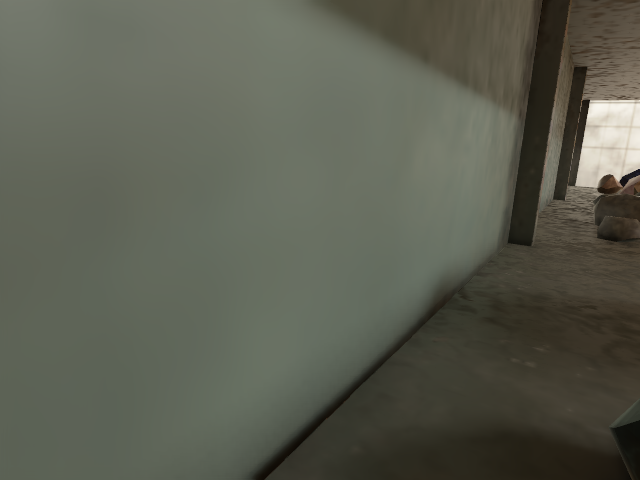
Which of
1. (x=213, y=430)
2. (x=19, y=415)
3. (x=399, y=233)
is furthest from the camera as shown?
(x=399, y=233)

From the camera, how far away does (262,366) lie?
0.214 metres

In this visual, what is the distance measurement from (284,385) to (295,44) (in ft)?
0.550

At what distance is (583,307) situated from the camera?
1.565 ft

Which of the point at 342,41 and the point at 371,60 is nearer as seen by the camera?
the point at 342,41

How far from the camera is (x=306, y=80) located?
0.209 metres

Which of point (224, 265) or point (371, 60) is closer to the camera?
point (224, 265)

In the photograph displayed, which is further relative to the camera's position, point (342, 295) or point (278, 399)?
point (342, 295)

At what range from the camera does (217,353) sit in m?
0.185

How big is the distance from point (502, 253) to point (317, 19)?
23.58 inches

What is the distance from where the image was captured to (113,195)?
5.25 inches

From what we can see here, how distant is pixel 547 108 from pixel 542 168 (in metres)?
0.098

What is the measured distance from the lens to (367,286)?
1.015 feet

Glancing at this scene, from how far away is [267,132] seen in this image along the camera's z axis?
191 mm

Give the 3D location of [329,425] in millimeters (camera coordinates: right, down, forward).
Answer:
(5, 105, 253)

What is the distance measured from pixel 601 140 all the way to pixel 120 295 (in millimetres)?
3574

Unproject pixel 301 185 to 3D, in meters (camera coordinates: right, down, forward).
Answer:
(-0.009, -0.027, 0.219)

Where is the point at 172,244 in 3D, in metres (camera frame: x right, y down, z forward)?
(-0.051, 0.002, 0.155)

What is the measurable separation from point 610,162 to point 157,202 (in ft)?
11.675

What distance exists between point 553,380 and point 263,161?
26.5 cm

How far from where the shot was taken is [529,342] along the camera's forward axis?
1.247 feet

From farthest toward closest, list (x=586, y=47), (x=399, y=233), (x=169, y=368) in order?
(x=586, y=47) > (x=399, y=233) > (x=169, y=368)

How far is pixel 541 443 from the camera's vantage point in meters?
0.247
